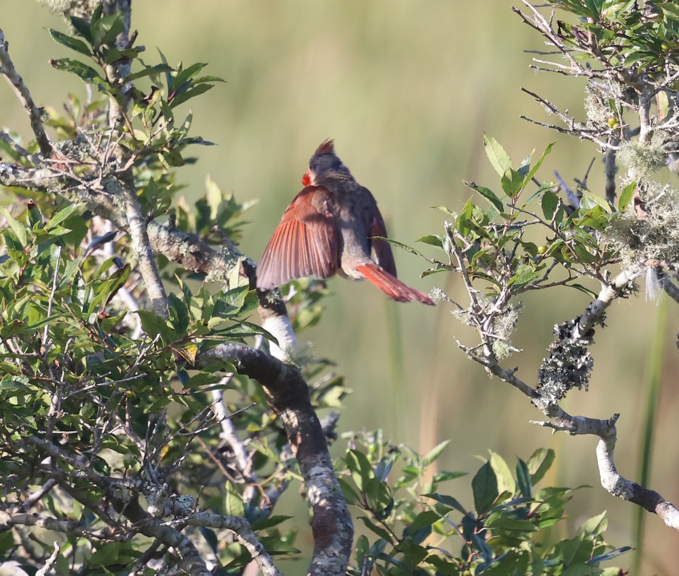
[INFO] distance camera to the point at (352, 355) (meters): 1.72
[INFO] the bird perched on branch z-depth (meters): 1.29
[INFO] measured depth of the point at (103, 64) (meters): 0.91
[INFO] the point at (583, 477) z distance from camera (meters): 1.60
[INFO] viewer distance to the point at (308, 211) (meters): 1.29
